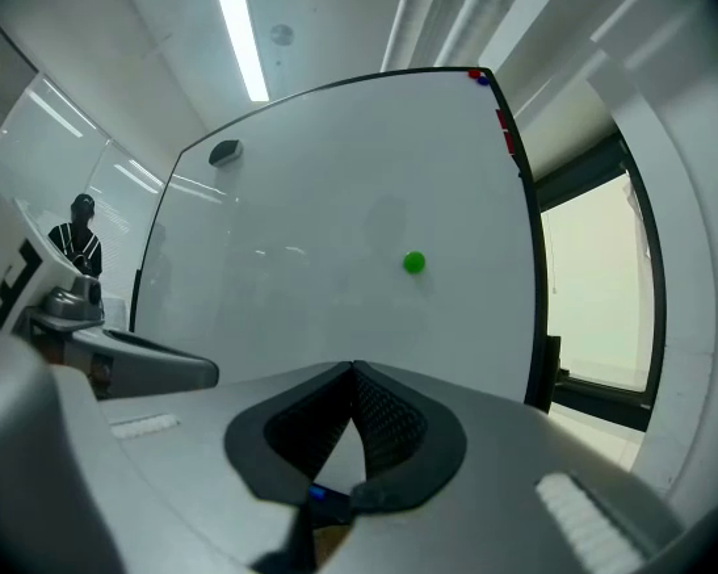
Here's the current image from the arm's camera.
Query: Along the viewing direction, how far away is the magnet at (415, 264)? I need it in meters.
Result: 0.275 m
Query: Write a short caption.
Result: A gripper faces a large whiteboard with a green dot on it in a bright indoor room.
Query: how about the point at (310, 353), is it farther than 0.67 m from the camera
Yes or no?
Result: No
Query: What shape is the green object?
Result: The green object is round.
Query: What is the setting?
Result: A bright indoor room, like an office
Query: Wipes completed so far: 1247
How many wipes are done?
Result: 1247 wipes have been completed so far.
